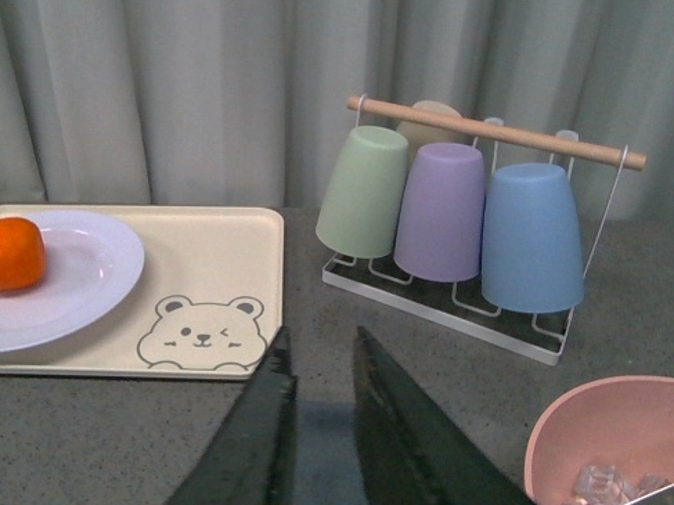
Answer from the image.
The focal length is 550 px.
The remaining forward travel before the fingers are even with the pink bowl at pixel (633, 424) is 148 millimetres.
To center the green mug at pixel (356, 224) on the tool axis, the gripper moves 75 millimetres to the right and 187 millimetres down.
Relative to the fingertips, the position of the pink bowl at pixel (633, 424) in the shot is lower.
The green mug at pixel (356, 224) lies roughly 408 millimetres from the fingertips.
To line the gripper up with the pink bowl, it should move 214 millimetres to the right and 203 millimetres down.
